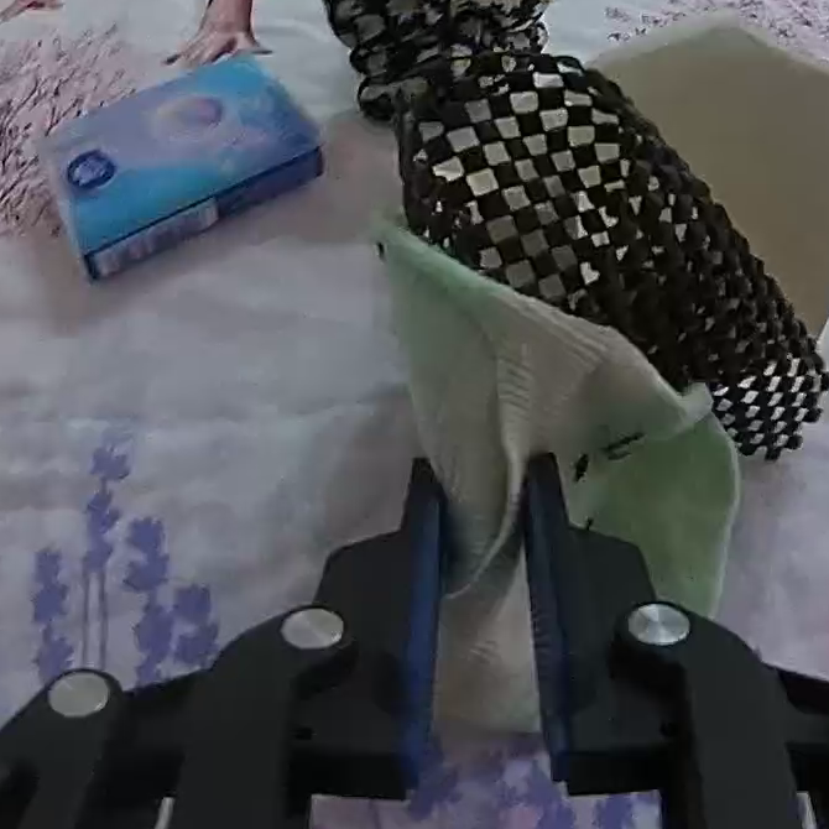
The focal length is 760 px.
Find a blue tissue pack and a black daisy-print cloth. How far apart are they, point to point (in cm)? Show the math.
Blue tissue pack: at (212, 142), depth: about 18.4 cm
Black daisy-print cloth: at (535, 171), depth: about 10.9 cm
Difference across the image: about 8.0 cm
Depth difference = 18.4 - 10.9 = 7.5 cm
Total distance = sqrt(difference across the image^2 + depth difference^2) = sqrt(8.0^2 + 7.5^2) = 11.0 cm
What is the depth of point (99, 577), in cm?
13.1
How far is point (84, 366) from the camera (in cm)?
16.1
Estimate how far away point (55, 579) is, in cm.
12.9
